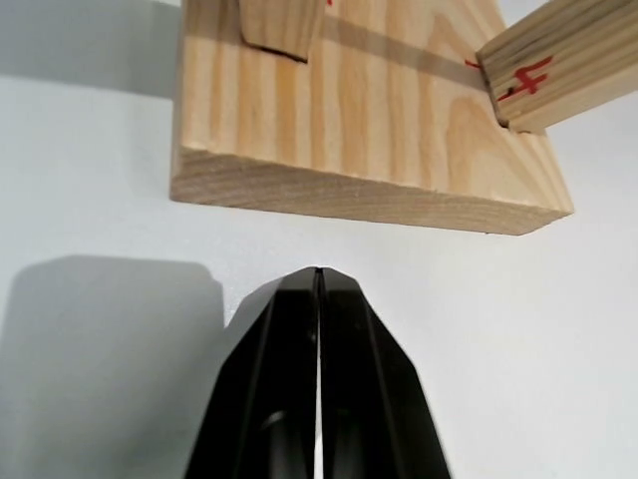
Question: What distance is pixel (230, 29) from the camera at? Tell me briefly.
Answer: Pixel (230, 29) has a depth from the camera of 8.8 centimetres.

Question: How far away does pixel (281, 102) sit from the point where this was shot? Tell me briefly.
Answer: Measured from the camera, pixel (281, 102) is 8.9 centimetres away.

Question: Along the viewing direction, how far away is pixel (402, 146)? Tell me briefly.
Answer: The camera is separated from pixel (402, 146) by 10.4 centimetres.

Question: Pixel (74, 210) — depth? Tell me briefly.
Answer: From the viewpoint of this photo, pixel (74, 210) is 8.5 centimetres away.

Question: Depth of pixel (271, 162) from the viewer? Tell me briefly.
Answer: In this image, the depth of pixel (271, 162) is roughly 8.3 centimetres.

